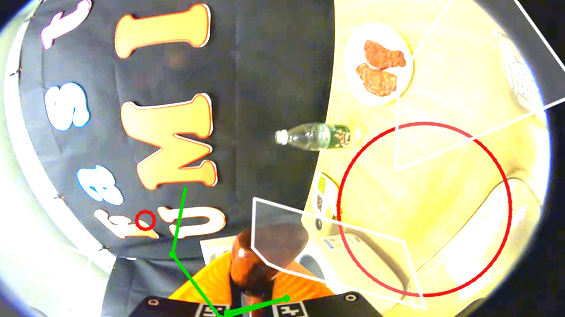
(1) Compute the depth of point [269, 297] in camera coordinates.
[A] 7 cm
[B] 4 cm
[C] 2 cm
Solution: [A] 7 cm
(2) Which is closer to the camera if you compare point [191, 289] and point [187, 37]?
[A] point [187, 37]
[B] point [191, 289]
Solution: [B] point [191, 289]
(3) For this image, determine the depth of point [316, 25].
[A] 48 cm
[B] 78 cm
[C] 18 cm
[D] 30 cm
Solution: [A] 48 cm
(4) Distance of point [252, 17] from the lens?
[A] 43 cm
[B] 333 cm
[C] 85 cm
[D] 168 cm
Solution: [A] 43 cm
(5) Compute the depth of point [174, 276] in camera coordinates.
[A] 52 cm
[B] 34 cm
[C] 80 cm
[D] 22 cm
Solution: [C] 80 cm
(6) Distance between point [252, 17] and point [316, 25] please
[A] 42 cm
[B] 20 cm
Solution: [B] 20 cm
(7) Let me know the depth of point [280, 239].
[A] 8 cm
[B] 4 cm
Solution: [A] 8 cm
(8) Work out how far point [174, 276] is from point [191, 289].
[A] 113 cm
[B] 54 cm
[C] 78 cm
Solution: [A] 113 cm
